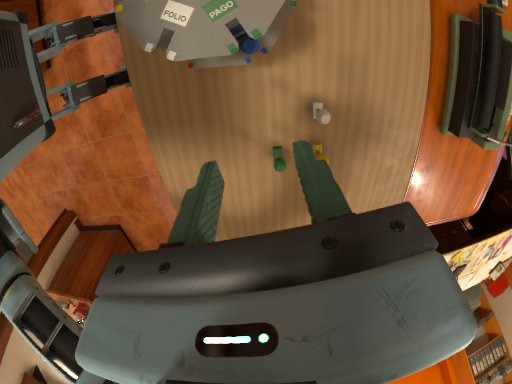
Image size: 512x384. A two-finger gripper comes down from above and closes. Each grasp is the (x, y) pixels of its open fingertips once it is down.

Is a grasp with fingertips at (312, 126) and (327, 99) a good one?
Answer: Yes

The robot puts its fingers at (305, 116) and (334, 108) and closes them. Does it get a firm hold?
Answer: Yes

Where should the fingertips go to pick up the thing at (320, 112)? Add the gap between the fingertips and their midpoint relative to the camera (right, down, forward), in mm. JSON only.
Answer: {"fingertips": [[310, 120], [329, 104]], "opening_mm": 43, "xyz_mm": [110, -136, 365]}

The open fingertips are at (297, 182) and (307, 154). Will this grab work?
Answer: No

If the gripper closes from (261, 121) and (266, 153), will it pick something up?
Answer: No

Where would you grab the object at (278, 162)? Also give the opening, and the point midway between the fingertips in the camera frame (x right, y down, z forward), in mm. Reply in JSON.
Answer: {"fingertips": [[275, 173], [283, 143]], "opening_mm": 65, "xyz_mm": [44, -61, 420]}

